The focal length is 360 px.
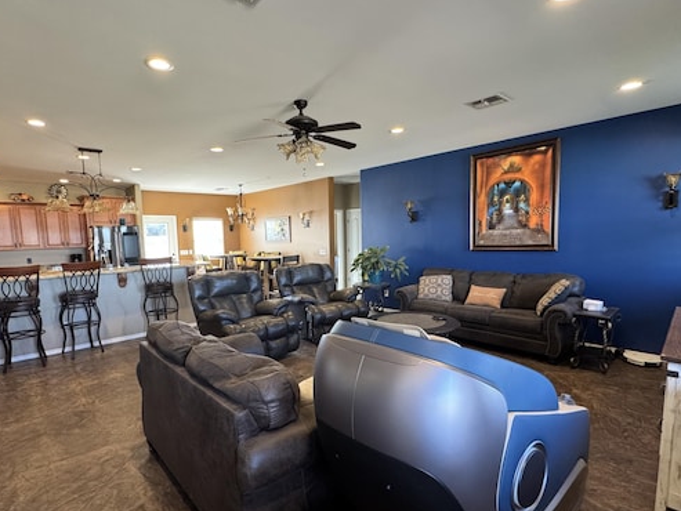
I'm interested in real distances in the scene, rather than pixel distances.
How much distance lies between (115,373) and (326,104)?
365cm

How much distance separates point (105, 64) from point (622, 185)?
17.1ft

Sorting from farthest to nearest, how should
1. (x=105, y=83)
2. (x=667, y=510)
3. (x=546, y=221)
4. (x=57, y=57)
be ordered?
(x=546, y=221) > (x=105, y=83) > (x=57, y=57) > (x=667, y=510)

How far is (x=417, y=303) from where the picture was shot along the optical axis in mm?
5161

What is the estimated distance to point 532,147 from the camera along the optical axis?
4901 millimetres

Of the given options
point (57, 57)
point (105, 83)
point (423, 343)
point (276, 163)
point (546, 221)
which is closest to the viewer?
point (423, 343)

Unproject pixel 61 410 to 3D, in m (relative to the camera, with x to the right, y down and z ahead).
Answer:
(-2.46, 1.37, 2.87)

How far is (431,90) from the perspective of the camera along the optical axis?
3226 mm

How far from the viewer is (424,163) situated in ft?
20.0

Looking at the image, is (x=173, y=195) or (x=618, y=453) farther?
(x=173, y=195)

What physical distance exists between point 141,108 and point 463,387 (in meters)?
3.61

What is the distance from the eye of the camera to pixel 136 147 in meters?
4.50

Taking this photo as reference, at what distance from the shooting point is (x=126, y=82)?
2701 millimetres

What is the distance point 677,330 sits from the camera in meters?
2.28

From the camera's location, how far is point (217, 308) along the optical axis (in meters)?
4.30

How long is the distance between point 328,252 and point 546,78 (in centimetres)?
525

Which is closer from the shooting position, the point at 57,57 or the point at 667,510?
the point at 667,510

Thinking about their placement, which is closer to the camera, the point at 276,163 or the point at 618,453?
the point at 618,453

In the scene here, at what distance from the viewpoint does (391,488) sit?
42.8 inches

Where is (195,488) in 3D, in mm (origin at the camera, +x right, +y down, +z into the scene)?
(-748, 1198, 1707)

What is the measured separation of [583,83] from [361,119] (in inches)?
76.6

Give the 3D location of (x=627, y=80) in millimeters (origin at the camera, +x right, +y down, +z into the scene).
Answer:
(2391, -1453, 3280)

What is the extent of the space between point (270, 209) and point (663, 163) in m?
7.28
